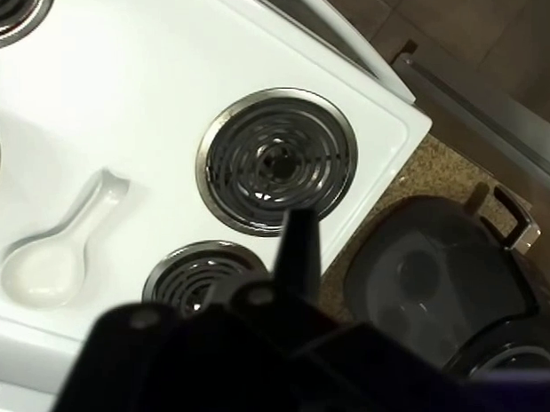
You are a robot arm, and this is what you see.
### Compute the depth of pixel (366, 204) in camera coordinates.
104.7 cm

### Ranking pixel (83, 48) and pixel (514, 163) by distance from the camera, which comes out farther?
pixel (514, 163)

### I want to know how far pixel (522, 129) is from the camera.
137.4 cm

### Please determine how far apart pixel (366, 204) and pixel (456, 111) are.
68.1 cm

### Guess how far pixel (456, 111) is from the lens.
160.3 cm

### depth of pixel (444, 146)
109.2 cm

